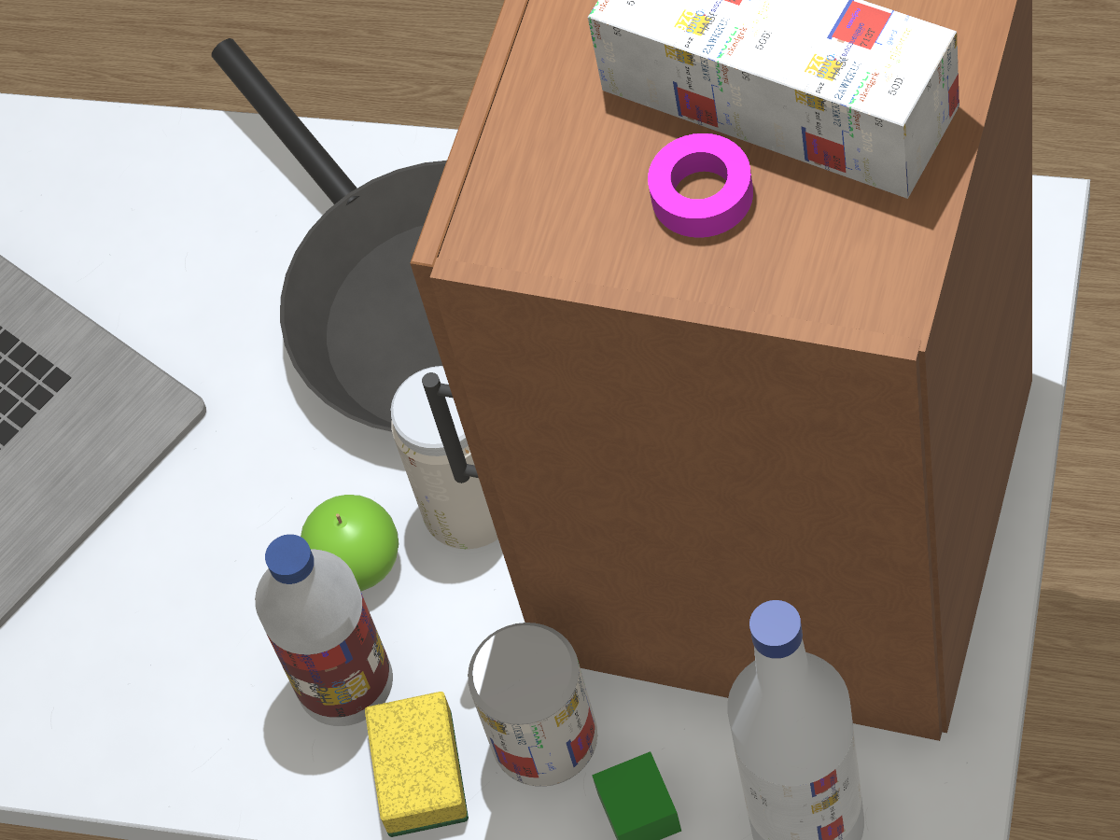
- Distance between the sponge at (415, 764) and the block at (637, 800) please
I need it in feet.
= 0.5
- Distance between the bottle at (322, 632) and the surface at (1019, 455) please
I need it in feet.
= 1.7
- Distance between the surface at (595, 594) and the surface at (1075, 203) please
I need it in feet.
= 1.7
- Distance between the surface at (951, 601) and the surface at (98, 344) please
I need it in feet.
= 2.3
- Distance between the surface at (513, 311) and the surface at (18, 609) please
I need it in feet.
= 2.1
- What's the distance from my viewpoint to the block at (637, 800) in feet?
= 6.7
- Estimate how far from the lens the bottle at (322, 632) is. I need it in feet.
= 6.6
